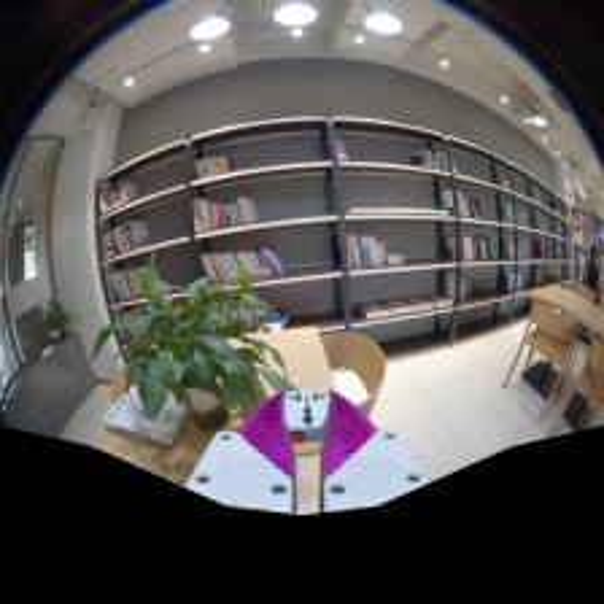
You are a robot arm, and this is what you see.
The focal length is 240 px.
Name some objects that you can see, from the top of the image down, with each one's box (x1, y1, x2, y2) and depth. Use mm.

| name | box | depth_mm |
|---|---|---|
| bookshelf | [97, 116, 577, 356] | 1743 |
| book | [410, 148, 434, 170] | 1545 |
| book | [119, 181, 138, 205] | 1492 |
| wooden chair | [321, 332, 386, 418] | 876 |
| white book | [102, 386, 186, 445] | 415 |

